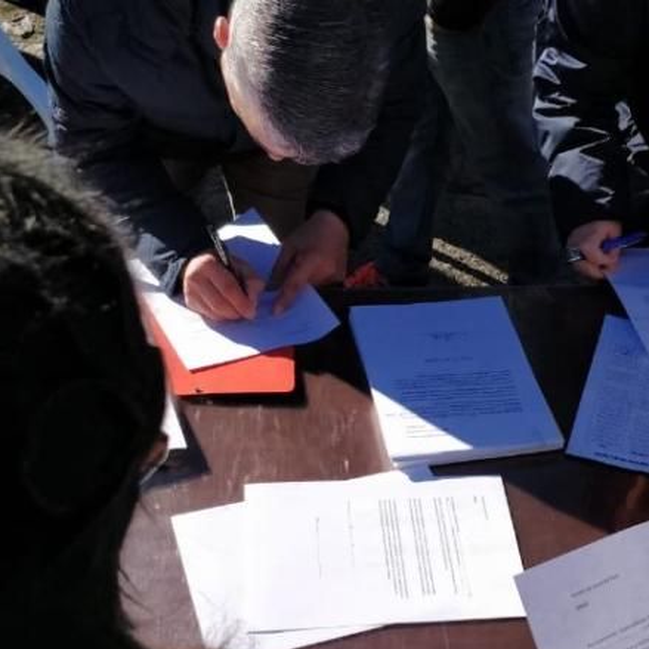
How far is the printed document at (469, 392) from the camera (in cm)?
154.8
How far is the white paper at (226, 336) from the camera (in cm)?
161.9
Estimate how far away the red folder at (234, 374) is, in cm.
152.9
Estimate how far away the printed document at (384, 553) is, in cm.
129.8
